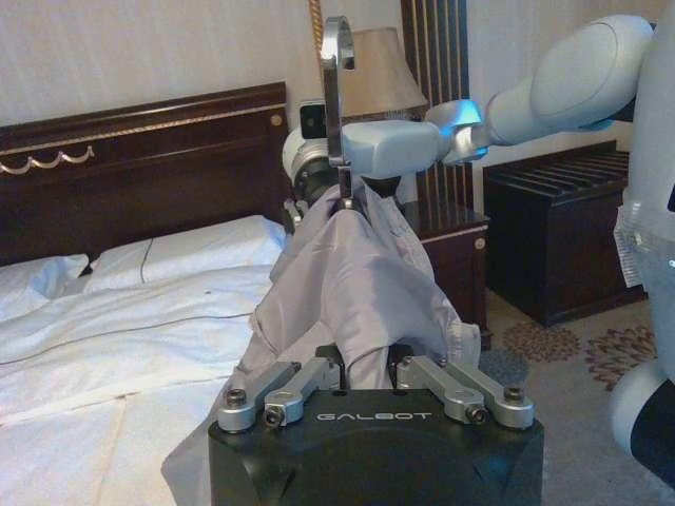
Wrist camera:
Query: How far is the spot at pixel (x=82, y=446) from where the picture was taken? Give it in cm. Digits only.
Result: 76
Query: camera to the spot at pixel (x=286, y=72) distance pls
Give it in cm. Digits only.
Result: 177
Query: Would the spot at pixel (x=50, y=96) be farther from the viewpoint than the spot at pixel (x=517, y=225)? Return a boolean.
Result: False
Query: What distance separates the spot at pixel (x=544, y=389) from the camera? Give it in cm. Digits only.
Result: 155
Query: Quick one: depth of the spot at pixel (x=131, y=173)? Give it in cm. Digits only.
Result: 171
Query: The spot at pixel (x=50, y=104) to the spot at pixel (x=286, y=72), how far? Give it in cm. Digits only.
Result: 94
